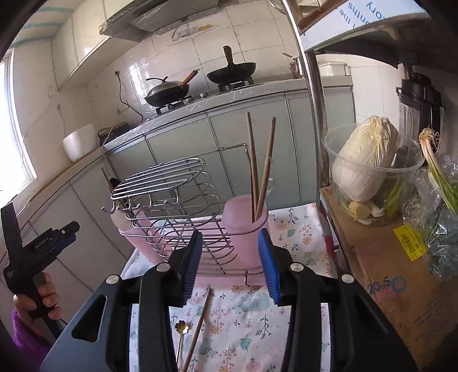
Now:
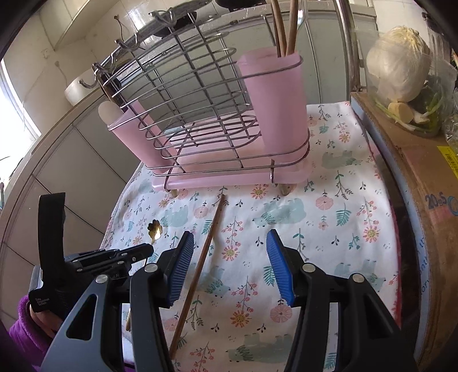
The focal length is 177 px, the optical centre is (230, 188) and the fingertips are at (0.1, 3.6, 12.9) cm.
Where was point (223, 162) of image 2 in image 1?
[210, 269]
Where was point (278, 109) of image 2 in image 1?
[249, 249]
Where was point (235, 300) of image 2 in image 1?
[221, 359]
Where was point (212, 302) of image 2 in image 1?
[205, 360]
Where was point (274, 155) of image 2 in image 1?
[247, 269]
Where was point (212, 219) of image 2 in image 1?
[203, 306]
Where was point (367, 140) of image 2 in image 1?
[326, 240]
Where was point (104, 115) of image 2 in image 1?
[115, 221]
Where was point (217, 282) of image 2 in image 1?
[208, 348]
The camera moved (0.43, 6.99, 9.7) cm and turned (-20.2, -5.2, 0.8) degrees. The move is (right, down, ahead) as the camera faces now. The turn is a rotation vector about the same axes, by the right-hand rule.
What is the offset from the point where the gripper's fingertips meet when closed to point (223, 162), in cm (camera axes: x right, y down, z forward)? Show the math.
Match in image 1: (210, 269)
Lens distortion: too large to triangulate
Depth by eye ~ 25.0 cm
Right of the camera = (x - centre x) * depth / focal length = (223 - 230) * 25.0 / 177 = -1.0 cm
Down from the camera = (y - centre y) * depth / focal length = (162 - 188) * 25.0 / 177 = -3.7 cm
Offset = (right, down, depth) - fingertips = (-1.0, -3.7, 25.0) - (0.1, 3.6, 12.9) = (-1.1, -7.3, 12.1) cm
Between the fingers? no
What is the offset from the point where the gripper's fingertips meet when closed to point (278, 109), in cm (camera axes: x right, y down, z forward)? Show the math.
Match in image 1: (249, 249)
Lens distortion: too large to triangulate
Depth by eye ~ 14.7 cm
Right of the camera ~ 4.5 cm
Down from the camera ~ -7.3 cm
Offset = (right, down, depth) - fingertips = (4.5, -7.3, 14.7) - (0.1, 3.6, 12.9) = (4.4, -10.9, 1.8) cm
Between the fingers? no
